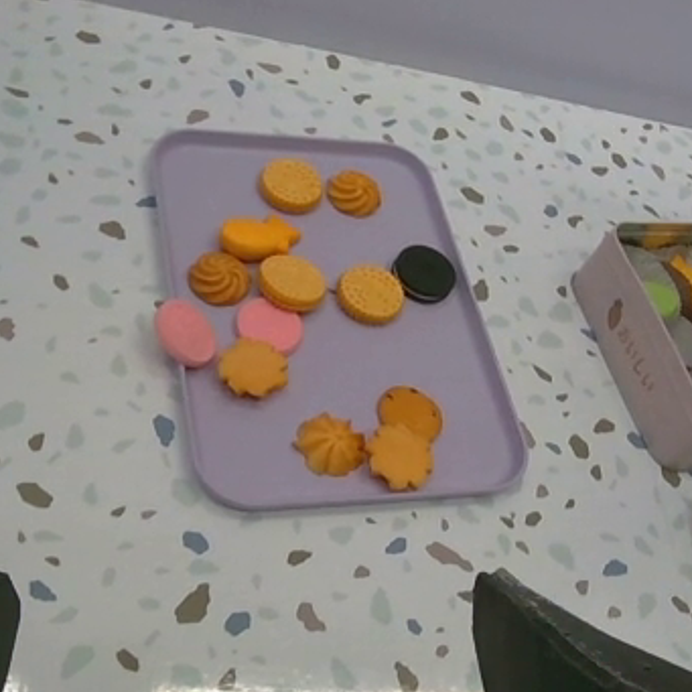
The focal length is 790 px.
**is the small orange cookie near 252,368 thinner than 3 inches across
A) Yes
B) No**
A) Yes

